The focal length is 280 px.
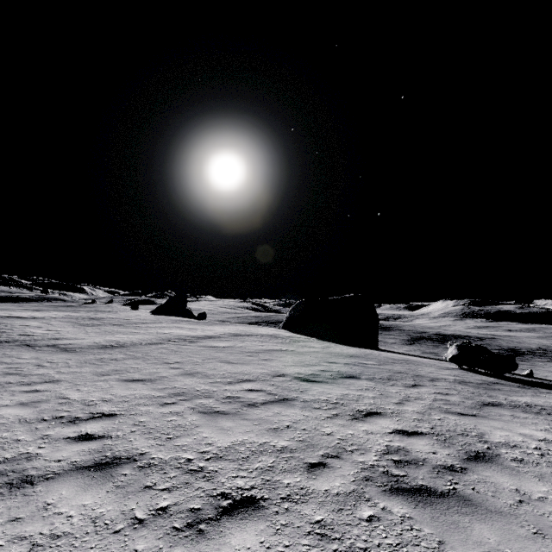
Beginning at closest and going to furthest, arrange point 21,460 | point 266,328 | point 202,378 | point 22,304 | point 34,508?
point 34,508, point 21,460, point 202,378, point 266,328, point 22,304

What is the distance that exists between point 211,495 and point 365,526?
1.78 meters

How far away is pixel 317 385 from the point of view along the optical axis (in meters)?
8.80

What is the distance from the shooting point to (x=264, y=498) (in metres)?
3.33

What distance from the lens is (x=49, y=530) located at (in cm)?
279

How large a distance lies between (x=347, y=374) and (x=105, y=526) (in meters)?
9.10

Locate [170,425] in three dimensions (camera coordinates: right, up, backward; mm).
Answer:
(-2062, -2921, -5387)

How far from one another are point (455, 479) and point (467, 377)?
9630mm

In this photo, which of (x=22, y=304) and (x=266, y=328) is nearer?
(x=266, y=328)

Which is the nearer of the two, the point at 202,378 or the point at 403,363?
the point at 202,378

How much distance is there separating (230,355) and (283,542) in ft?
36.8

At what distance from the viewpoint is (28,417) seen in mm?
5668

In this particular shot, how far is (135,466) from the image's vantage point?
3.96 metres

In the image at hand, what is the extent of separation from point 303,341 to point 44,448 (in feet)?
58.2

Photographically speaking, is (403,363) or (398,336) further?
(398,336)

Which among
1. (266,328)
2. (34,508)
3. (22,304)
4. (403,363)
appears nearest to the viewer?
(34,508)

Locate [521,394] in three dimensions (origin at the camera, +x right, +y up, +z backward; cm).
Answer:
(806, -389, -906)

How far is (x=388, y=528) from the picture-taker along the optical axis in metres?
2.92

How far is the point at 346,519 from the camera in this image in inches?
119

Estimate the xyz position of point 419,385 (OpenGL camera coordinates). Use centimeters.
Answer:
(496, -376, -952)

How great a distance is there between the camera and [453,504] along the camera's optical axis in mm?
3346

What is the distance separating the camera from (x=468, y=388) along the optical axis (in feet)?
30.9

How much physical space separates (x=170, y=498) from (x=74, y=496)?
3.74 feet
